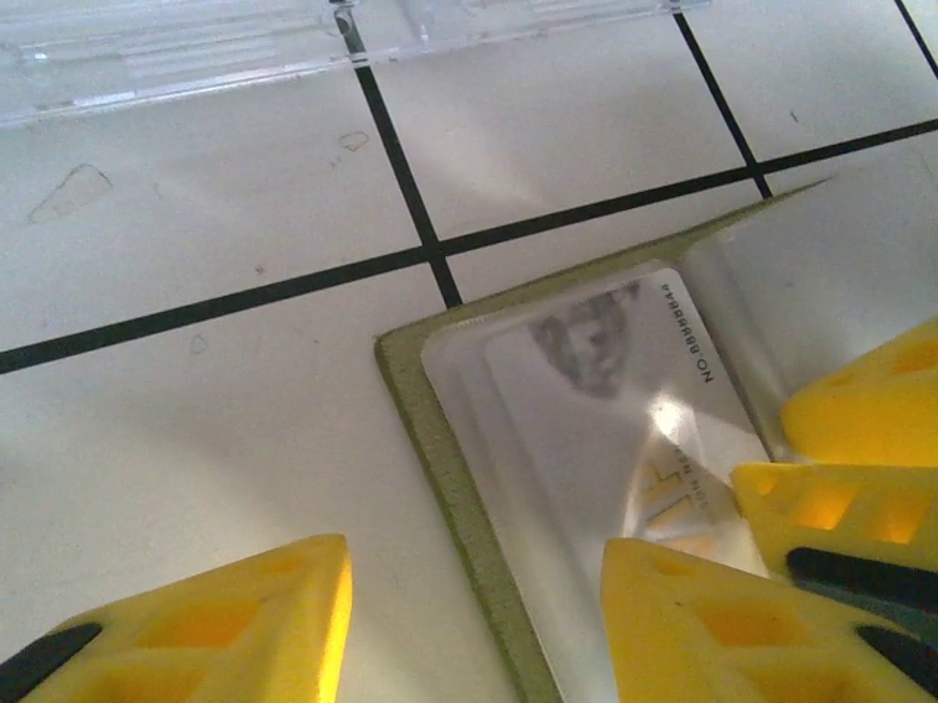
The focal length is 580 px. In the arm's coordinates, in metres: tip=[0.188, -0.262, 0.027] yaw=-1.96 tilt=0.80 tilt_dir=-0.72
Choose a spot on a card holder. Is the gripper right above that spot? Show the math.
Card holder: pixel (421, 413)
Spot straight below the gripper: (442, 559)
Offset right in the image ≈ -0.004 m
Offset up in the image ≈ 0.029 m
Image right, in the arm's axes = (cos(yaw), sin(yaw)) = (cos(-1.96), sin(-1.96)) = (-0.379, -0.925)
Image up, in the arm's axes = (-sin(yaw), cos(yaw)) = (0.925, -0.379)
Move = offset right × image right + offset up × image up = -0.004 × (-0.379, -0.925) + 0.029 × (0.925, -0.379) = (0.028, -0.007) m
Target = tip + move = (0.188, -0.262) + (0.028, -0.007) = (0.216, -0.269) m
Distance to move = √(0.028² + (-0.007)²) = 0.029 m
Lined up (within 0.02 m)? 0.029 ≥ 0.02, so no
